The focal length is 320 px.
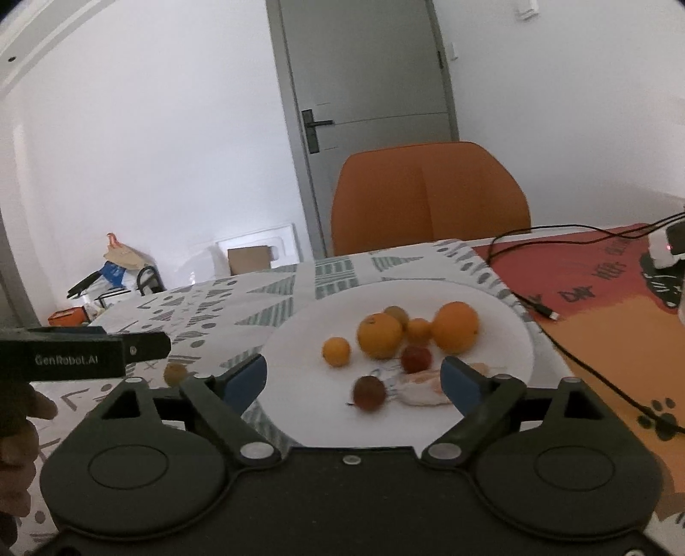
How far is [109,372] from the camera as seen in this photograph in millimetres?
122

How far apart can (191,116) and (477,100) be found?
1.436 m

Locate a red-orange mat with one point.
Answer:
[600, 278]

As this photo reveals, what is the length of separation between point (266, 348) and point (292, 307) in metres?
0.132

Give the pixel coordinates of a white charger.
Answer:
(665, 252)

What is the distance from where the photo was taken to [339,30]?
1255 millimetres

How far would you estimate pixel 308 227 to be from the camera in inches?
65.69

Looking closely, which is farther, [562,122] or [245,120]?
[245,120]

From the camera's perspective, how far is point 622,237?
1.338 feet

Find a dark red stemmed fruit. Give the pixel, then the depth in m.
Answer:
[368, 392], 0.209 m

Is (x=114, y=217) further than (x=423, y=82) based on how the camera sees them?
Yes

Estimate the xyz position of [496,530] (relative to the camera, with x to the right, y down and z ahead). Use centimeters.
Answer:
(2.2, 3.8, 3.4)

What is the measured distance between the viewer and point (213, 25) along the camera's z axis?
3.858 ft

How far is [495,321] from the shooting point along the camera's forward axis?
234 millimetres

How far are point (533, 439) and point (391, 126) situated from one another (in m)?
1.659

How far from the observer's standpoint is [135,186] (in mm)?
1498

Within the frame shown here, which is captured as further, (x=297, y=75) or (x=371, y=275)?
(x=297, y=75)

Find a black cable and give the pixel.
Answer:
(601, 376)

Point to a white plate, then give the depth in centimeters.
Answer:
(492, 303), 24.6 centimeters

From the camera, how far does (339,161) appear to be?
154.4cm

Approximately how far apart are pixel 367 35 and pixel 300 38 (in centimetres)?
33.9

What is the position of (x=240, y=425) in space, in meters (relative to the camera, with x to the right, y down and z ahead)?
(-0.025, 0.033, 0.064)
